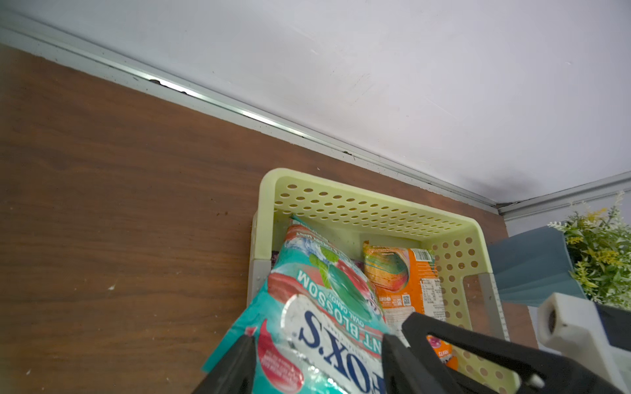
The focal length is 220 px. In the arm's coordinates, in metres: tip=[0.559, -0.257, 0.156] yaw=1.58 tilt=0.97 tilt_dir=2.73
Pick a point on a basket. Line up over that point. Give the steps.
Basket: at (353, 215)
Going straight down, the gripper lands at: (295, 331)
Error right in the image: about 0.102 m
Error up in the image: about 0.100 m
Image right, in the arm's axes = (cos(yaw), sin(yaw)) = (cos(1.58), sin(1.58)) = (-0.009, 1.000)
Image up, in the arm's axes = (-sin(yaw), cos(yaw)) = (-1.000, -0.009)
Move = error right * image right + error up * image up = 0.102 * (-0.009, 1.000) + 0.100 * (-1.000, -0.009) = (-0.101, 0.101) m
Goal = tip + move = (0.559, -0.257) + (-0.101, 0.101) = (0.458, -0.156) m
Distance to move = sqrt((-0.101)^2 + 0.101^2) = 0.143 m
Lined up to begin with (within 0.02 m)? 0.143 >= 0.02, so no
